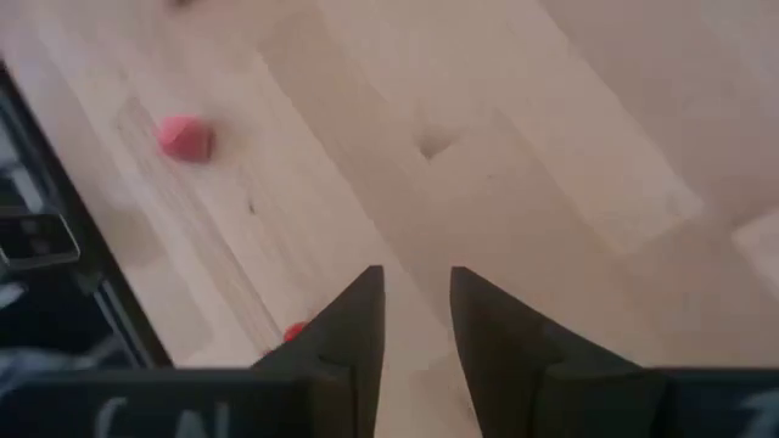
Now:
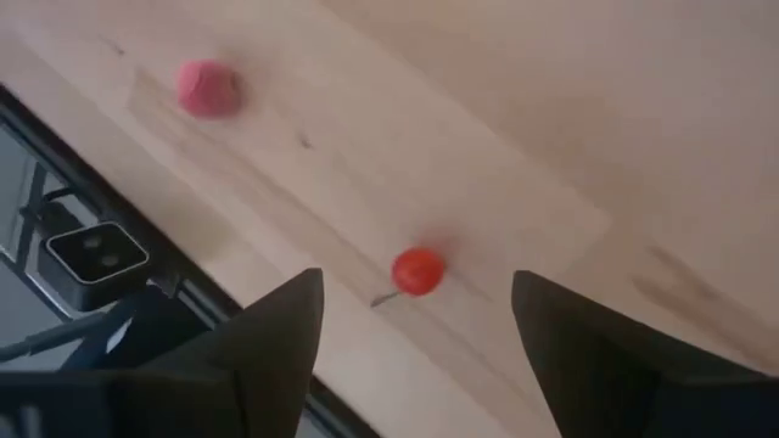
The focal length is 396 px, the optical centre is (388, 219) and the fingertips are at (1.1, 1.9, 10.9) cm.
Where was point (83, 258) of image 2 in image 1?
[14, 237]
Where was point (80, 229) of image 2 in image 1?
[24, 213]
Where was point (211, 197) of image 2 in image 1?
[156, 220]
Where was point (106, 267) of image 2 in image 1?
[34, 251]
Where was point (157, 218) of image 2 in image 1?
[99, 217]
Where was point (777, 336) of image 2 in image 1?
out of view
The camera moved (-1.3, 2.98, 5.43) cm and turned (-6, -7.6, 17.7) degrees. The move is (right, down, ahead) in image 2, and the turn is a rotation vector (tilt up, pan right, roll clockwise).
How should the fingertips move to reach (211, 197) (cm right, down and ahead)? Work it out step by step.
Match in image 1: (156, 220)
Lens distortion: small
Without the rotation = (156, 220) rotated by (6, 7.6, -17.7) degrees = (226, 239)
Disparity in y = 239 − 197 = 42 px
Pixels from centre = 239 − 219 = 20 px
Depth = (focal length × move down − pixels from centre × move ahead) ÷ disparity = (396 × 2.98 − 20 × 5.43) ÷ 42 = (1180.08 − 108.6) ÷ 42 = 1071.48 ÷ 42 = 25.5 cm
Right of the camera = (x − centre x) × depth ÷ focal length = (211 − 388) × 25.5 ÷ 396 = -11.4 cm
Down from the camera = (y − centre y) × depth ÷ focal length = (197 − 219) × 25.5 ÷ 396 = -1.4 cm
Offset = (right, down, depth) − fingertips = (-11.4, -1.4, 25.5) − (1.1, 1.9, 10.9) = (-12.5, -3.3, 14.6) cm
Between the fingers? no
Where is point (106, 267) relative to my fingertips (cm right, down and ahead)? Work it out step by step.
Match in image 1: (34, 251)
Lens distortion: small
Without the rotation = (34, 251) rotated by (6, 7.6, -17.7) degrees = (139, 296)
Disparity in x = 139 − 106 = 33 px
Pixels from centre = 139 − 388 = -249 px
Depth = (focal length × move right − pixels from centre × move ahead) ÷ disparity = (396 × (-1.3) − (-249) × 5.43) ÷ 33 = (-514.8 − (-1352.07)) ÷ 33 = 837.27 ÷ 33 = 25.4 cm
Right of the camera ≈ -18.3 cm
Down from the camera ≈ 3.1 cm
Offset = (right, down, depth) − fingertips = (-18.3, 3.1, 25.4) − (1.1, 1.9, 10.9) = (-19.4, 1.2, 14.5) cm
Between the fingers? no
